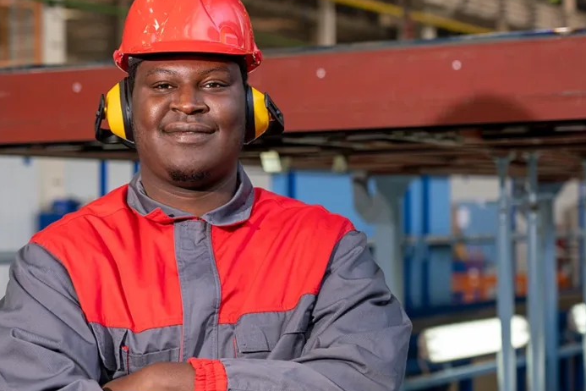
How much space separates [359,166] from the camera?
17.1 feet

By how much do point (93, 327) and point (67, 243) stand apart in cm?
16

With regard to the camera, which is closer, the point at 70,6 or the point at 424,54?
the point at 424,54

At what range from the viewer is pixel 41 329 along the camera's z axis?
1.82m

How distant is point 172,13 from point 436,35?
61.3 feet

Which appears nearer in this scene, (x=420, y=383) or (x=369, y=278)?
(x=369, y=278)

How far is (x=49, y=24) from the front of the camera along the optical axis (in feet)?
37.7

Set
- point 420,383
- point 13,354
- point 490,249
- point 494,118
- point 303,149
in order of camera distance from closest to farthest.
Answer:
point 13,354
point 494,118
point 303,149
point 420,383
point 490,249

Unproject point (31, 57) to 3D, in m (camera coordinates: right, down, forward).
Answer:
(-2.66, -1.40, 11.29)

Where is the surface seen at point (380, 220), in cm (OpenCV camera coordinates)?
(43, 12, 545)

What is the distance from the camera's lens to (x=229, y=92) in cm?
195

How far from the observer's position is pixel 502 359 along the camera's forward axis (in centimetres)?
423

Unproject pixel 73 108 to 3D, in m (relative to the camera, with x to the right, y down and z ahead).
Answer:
(-0.61, -0.24, 3.10)

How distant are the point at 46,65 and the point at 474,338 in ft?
13.5

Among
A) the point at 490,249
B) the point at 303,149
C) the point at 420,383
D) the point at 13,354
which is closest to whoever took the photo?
the point at 13,354

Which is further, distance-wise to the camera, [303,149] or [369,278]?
[303,149]

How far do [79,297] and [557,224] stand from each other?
19.6 metres

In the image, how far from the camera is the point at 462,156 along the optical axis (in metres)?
4.67

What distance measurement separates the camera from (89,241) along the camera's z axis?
193cm

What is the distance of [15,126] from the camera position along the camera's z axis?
10.5 feet

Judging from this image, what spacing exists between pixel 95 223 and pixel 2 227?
33.9 ft

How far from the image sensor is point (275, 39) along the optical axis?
549 inches

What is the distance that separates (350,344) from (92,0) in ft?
50.6
